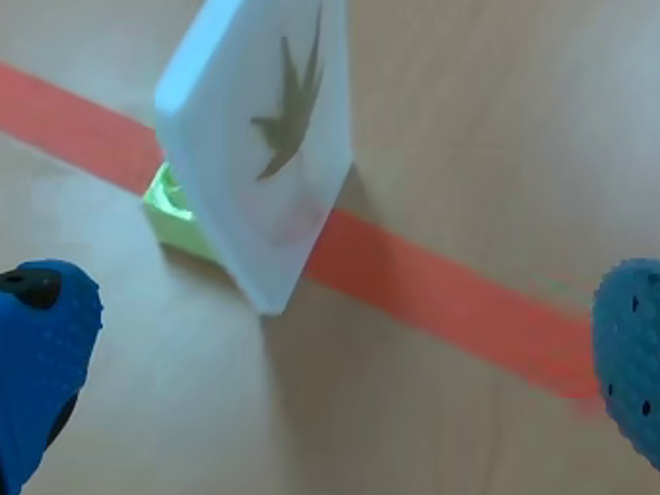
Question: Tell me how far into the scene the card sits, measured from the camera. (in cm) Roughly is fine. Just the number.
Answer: 13

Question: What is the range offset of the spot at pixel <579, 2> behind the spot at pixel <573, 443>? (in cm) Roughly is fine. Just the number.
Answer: 5

